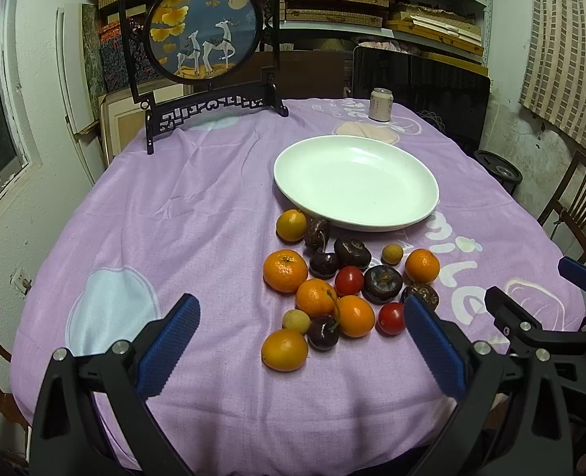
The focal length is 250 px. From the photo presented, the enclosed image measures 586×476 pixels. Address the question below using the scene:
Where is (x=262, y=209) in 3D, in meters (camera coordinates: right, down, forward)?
(-0.043, -0.039, 0.345)

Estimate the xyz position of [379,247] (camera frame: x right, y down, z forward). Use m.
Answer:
(0.107, 0.013, 0.298)

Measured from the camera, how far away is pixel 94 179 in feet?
3.809

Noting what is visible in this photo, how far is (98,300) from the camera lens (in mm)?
225

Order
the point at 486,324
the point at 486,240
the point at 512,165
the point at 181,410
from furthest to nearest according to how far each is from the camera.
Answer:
the point at 512,165 → the point at 486,240 → the point at 486,324 → the point at 181,410

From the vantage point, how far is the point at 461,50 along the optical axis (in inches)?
38.51

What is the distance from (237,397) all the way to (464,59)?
1956mm

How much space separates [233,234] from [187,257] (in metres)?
0.064

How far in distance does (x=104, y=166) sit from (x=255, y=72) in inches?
44.59

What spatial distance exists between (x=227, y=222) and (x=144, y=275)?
0.129 metres

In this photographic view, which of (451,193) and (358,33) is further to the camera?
(358,33)

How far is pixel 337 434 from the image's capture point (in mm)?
150

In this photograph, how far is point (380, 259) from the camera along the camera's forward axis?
28.6 cm

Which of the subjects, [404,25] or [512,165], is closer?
[404,25]

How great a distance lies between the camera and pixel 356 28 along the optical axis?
3.195 ft

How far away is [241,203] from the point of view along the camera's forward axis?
1.163ft

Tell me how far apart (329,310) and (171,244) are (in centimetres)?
21.1

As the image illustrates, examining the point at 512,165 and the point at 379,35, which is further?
the point at 512,165

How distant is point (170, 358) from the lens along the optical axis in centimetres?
8.0

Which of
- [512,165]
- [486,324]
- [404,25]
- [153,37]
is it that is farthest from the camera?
[512,165]

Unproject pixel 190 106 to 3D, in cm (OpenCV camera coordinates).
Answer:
(-27.4, -34.2, 55.5)

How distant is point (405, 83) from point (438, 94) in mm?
240

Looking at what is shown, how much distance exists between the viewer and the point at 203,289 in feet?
0.825
